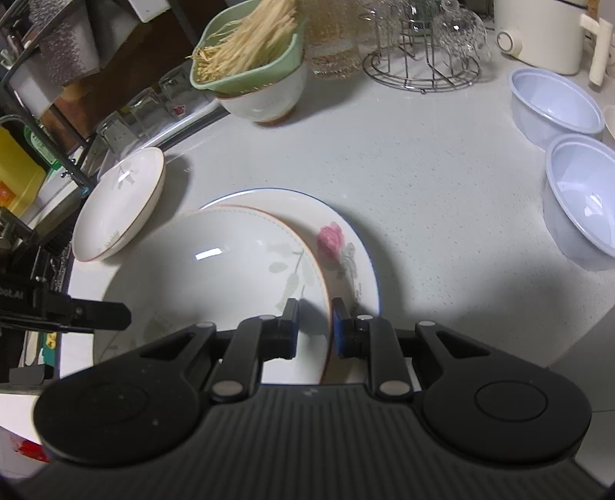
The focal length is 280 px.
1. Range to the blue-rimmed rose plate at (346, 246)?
~16.5cm
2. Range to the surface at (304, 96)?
~35.0cm
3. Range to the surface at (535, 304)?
~14.7cm
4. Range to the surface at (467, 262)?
~17.9cm
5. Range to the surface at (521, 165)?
~20.5cm
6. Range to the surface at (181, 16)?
~24.9cm
